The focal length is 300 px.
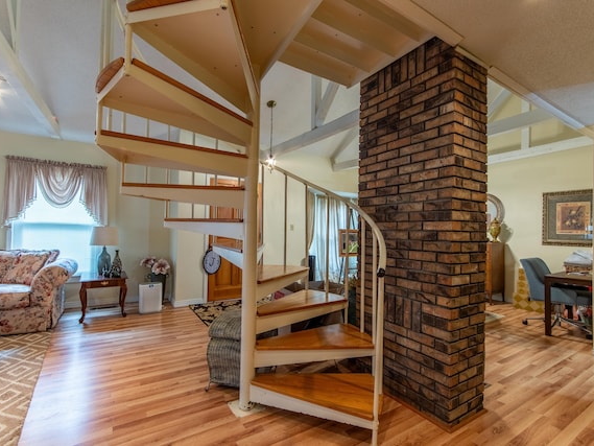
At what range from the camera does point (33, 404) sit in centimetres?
205

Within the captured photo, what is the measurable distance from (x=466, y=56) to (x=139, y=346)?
3748mm

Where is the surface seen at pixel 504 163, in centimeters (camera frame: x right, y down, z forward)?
(369, -106, 532)

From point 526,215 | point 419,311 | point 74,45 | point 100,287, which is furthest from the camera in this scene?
point 526,215

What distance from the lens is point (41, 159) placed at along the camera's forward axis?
174 inches

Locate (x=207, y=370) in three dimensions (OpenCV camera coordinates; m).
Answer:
(-0.77, 1.26, 2.62)

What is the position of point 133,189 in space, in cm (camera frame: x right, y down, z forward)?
(-106, -22, 199)

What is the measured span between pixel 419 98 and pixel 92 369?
132 inches

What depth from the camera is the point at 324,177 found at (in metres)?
6.66

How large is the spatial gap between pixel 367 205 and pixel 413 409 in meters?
1.47

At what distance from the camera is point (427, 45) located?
2.01m

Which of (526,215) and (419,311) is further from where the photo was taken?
(526,215)

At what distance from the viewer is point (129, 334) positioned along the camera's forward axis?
11.3ft

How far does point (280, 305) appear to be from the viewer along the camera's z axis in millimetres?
2190

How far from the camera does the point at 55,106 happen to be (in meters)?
3.73

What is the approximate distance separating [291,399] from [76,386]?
1678 millimetres

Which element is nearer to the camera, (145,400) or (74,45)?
(145,400)

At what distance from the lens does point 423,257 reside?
1.99 metres

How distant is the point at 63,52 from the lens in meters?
3.04

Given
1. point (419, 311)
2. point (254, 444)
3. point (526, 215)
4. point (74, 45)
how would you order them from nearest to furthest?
1. point (254, 444)
2. point (419, 311)
3. point (74, 45)
4. point (526, 215)

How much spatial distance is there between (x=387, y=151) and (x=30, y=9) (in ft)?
10.6

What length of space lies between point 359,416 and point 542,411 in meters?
1.38

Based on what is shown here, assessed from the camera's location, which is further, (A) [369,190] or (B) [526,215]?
(B) [526,215]
